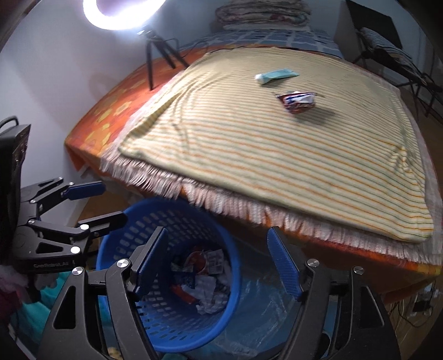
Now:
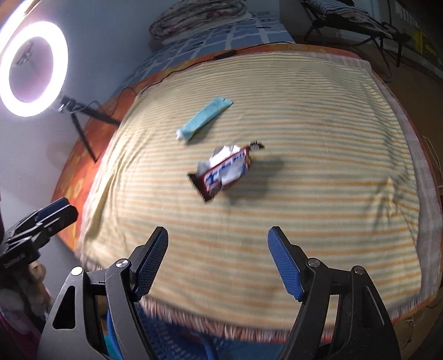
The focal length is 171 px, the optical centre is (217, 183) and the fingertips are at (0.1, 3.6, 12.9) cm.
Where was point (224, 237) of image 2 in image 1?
[293, 139]
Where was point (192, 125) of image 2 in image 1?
[269, 75]
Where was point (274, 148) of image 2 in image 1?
[328, 105]
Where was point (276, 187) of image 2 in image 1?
[330, 123]
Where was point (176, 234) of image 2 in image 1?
[249, 132]
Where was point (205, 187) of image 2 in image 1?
[284, 102]
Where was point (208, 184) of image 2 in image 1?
[287, 101]
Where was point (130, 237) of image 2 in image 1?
[193, 131]
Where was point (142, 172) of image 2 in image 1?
[216, 94]
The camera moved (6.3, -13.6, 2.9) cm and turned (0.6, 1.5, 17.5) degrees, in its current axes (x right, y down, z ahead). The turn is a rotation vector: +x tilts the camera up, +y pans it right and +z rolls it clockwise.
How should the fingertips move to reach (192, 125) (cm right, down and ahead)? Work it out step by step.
Match in image 1: (269, 75)
Lens distortion: too large to triangulate
Depth ≈ 24.6 cm
Right of the camera ≈ -3.8 cm
Down from the camera ≈ -8.9 cm
From the fingertips = (right, down, depth) - fingertips = (-3.8, -8.9, 24.6) - (0.1, 3.6, 12.9) = (-3.9, -12.5, 11.7) cm
Would closing now pinch that exact spot? no
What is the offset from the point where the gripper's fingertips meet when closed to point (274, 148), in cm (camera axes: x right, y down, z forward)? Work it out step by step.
Match in image 1: (328, 105)
Lens distortion: too large to triangulate
Depth ≈ 19.7 cm
Right of the camera ≈ 6.9 cm
Down from the camera ≈ -4.3 cm
From the fingertips = (right, down, depth) - fingertips = (6.9, -4.3, 19.7) - (0.1, 3.6, 12.9) = (6.8, -7.9, 6.8) cm
Would closing now pinch that exact spot? no
